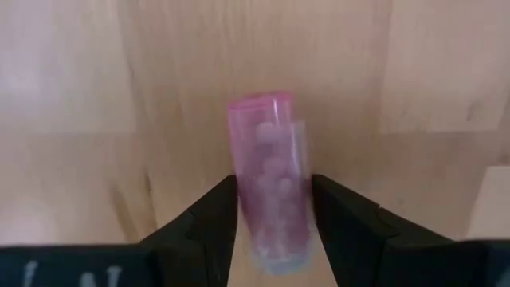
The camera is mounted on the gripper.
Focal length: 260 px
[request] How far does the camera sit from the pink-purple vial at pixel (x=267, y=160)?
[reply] 0.095m.
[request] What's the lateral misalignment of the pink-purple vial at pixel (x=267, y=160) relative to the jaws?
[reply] Left: 0.006m.
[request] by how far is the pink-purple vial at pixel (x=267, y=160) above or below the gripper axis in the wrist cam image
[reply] Up: 0.017m.
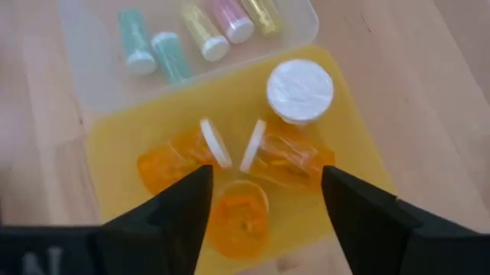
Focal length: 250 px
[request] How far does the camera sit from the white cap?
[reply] 0.172m.
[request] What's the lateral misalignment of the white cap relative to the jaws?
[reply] Right: 0.028m.
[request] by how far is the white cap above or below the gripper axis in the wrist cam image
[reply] Up: 0.026m.
